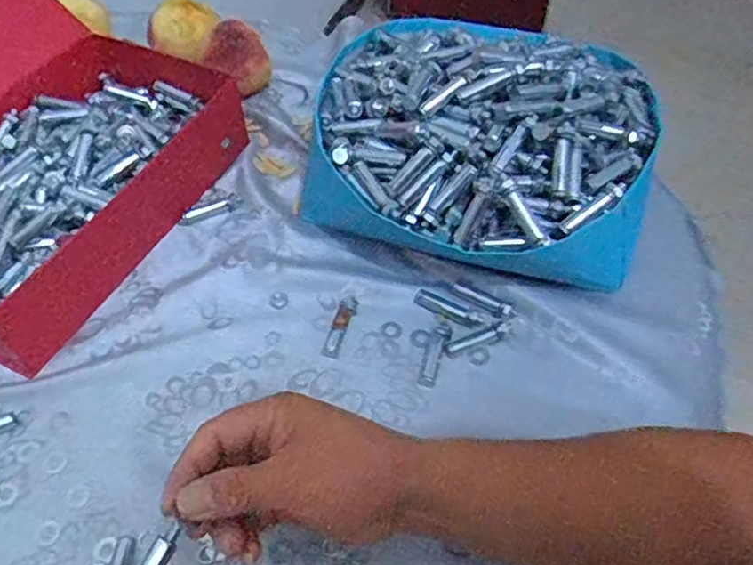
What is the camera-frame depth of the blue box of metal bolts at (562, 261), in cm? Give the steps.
Opposite edges: (314, 107), (652, 176)
Actual span across the line of sight ≈ 29.6 cm
Span in pixels = √((652 - 314)² + (176 - 107)²) = 345 px
Focal length ≈ 630 px
Depth = focal length · actual span / span in pixels = 630 · 29.6 / 345 = 54.1 cm
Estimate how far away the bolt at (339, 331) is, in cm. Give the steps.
Opposite edges: (352, 297), (327, 357)
Actual span across the line of sight ≈ 5.0 cm
Span in pixels = √((352 - 327)² + (357 - 297)²) = 65 px
Depth = focal length · actual span / span in pixels = 630 · 5.0 / 65 = 48.5 cm
